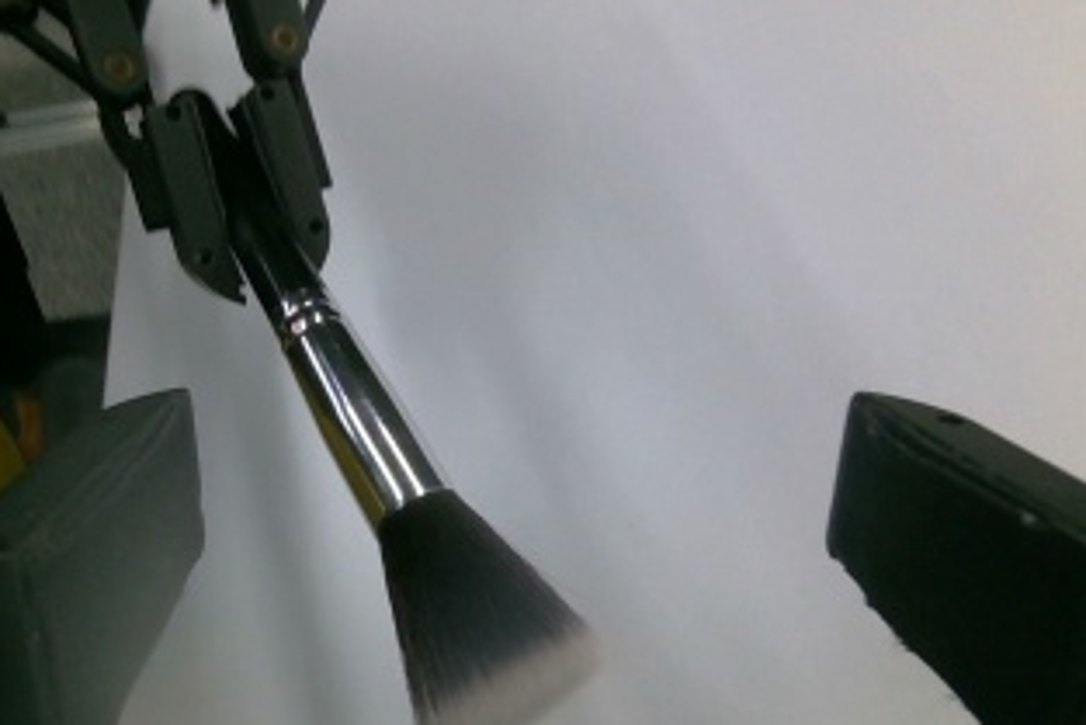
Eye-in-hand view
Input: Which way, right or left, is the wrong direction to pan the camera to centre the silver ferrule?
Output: right
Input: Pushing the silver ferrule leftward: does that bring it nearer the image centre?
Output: no
